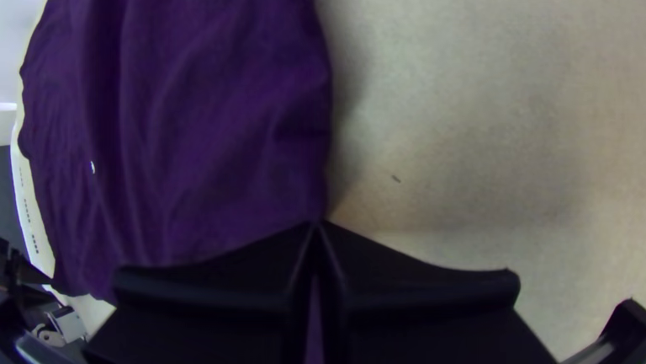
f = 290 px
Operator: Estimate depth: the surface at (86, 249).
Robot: 0.20 metres
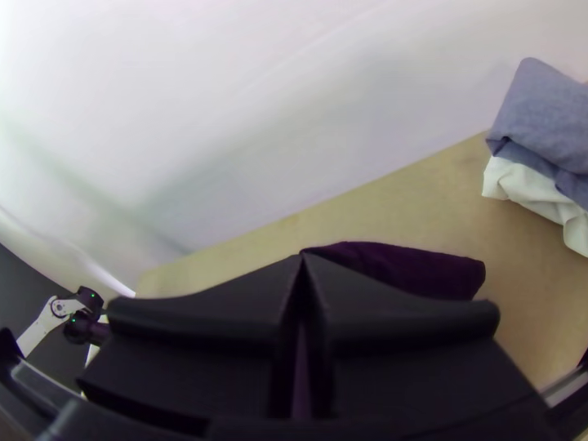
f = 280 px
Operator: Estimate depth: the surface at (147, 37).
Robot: 0.31 metres
